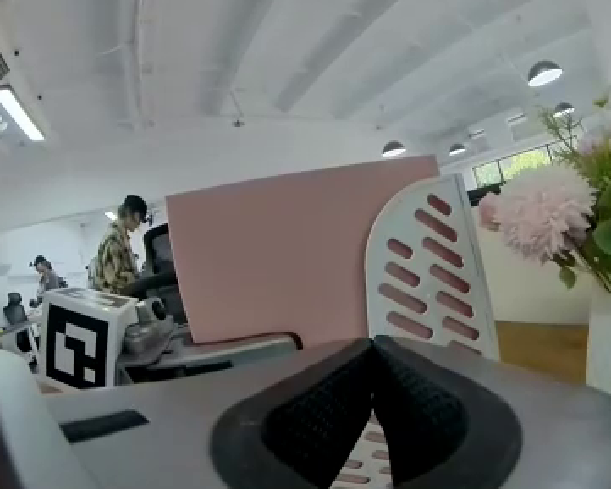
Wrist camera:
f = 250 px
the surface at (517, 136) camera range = 405 centimeters.
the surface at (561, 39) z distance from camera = 195 centimeters.
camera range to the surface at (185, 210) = 20 centimeters.
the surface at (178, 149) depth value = 405 centimeters.
